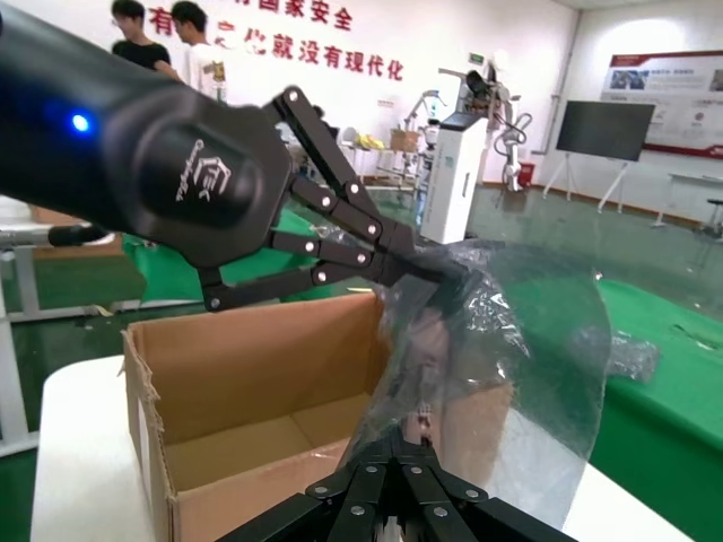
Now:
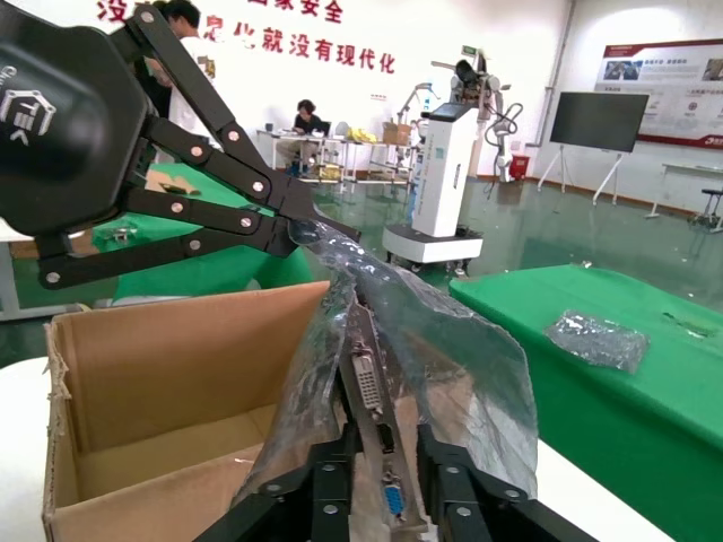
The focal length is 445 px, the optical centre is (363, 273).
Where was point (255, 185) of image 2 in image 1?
[370, 228]
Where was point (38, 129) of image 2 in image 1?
[219, 189]
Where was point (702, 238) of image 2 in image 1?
[707, 248]
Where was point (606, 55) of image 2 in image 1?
[612, 65]
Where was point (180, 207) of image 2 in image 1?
[311, 246]
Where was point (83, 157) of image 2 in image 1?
[244, 209]
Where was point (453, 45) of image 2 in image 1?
[458, 52]
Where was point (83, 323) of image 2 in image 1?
[153, 331]
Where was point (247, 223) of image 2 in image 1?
[362, 258]
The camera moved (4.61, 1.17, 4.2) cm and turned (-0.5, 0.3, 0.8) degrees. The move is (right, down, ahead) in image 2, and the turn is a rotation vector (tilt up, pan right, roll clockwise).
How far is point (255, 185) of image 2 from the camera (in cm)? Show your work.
Match in image 1: (370, 228)
Lens distortion: small
Corrected for the turn = (370, 228) rotated by (0.5, -0.3, -0.8) degrees = (367, 224)
Disparity in x = 367 - 255 = 112 px
Pixels from centre = 367 - 363 = 4 px
Depth = (focal length × move right - pixels from centre × move ahead) / disparity = (445 × 4.61 - 4 × 4.2) / 112 = (2051.45 - 16.8) / 112 = 2034.65 / 112 = 18.2 cm
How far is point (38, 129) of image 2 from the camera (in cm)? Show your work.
Match in image 1: (219, 189)
Lens distortion: small
Corrected for the turn = (219, 189) rotated by (0.5, -0.3, -0.8) degrees = (215, 187)
Disparity in x = 215 - 38 = 177 px
Pixels from centre = 215 - 363 = -148 px
Depth = (focal length × move right - pixels from centre × move ahead) / disparity = (445 × 4.61 - (-148) × 4.2) / 177 = (2051.45 - (-621.6)) / 177 = 2673.05 / 177 = 15.1 cm
